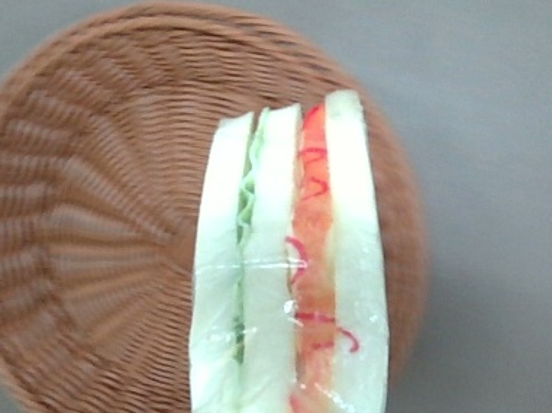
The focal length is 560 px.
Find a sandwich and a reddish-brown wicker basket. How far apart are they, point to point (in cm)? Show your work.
Sandwich: pixel (291, 323), depth ≈ 13.1 cm
Reddish-brown wicker basket: pixel (70, 251), depth ≈ 38.6 cm
Gap in the image plane ≈ 17.3 cm
Depth gap = 38.6 - 13.1 = 25.5 cm
Distance = √(gap in the image plane² + depth gap²) = √(17.3² + 25.5²) = 30.8 cm
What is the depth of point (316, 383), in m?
0.124
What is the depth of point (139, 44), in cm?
33.0
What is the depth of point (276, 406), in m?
0.122
